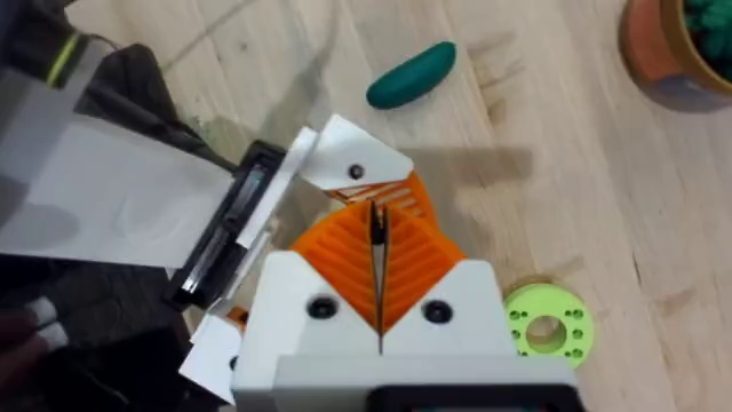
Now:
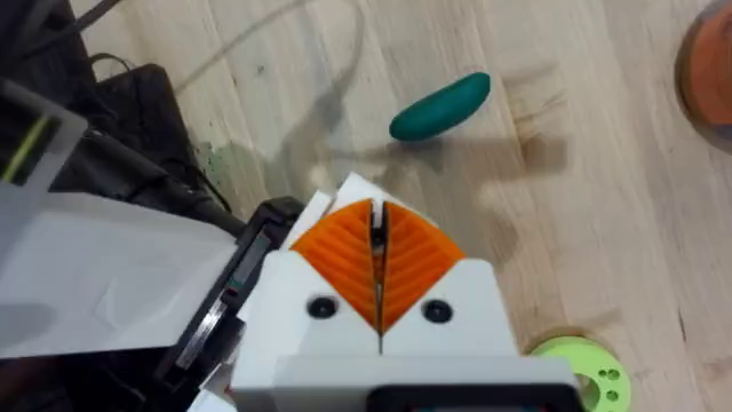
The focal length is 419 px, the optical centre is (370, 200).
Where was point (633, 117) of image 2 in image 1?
[584, 79]
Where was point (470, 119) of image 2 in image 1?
[439, 86]
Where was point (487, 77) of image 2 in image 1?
[453, 46]
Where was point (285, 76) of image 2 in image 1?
[266, 51]
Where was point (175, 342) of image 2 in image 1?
[182, 266]
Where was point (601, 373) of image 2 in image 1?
[566, 313]
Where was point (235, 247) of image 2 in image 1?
[232, 180]
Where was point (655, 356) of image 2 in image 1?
[615, 297]
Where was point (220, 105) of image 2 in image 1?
[205, 82]
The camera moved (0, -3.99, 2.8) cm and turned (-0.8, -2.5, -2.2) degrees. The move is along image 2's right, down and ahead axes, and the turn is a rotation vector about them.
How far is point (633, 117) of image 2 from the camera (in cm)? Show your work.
Match in image 1: (584, 79)
Lens distortion: small
Corrected for the turn = (584, 79) rotated by (0.8, 2.5, 2.2) degrees = (613, 79)
Disparity in y = 79 − 117 = -38 px
Pixels from centre = 79 − 200 = -121 px
Depth = (focal length × move down − pixels from centre × move ahead) / disparity = (419 × (-3.99) − (-121) × 2.8) / (-38) = (-1671.81 − (-338.8)) / (-38) = -1333.01 / (-38) = 35.1 cm
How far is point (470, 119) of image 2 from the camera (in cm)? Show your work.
Match in image 1: (439, 86)
Lens distortion: small
Corrected for the turn = (439, 86) rotated by (0.8, 2.5, 2.2) degrees = (463, 82)
Disparity in y = 82 − 119 = -37 px
Pixels from centre = 82 − 200 = -118 px
Depth = (focal length × move down − pixels from centre × move ahead) / disparity = (419 × (-3.99) − (-118) × 2.8) / (-37) = (-1671.81 − (-330.4)) / (-37) = -1341.41 / (-37) = 36.3 cm
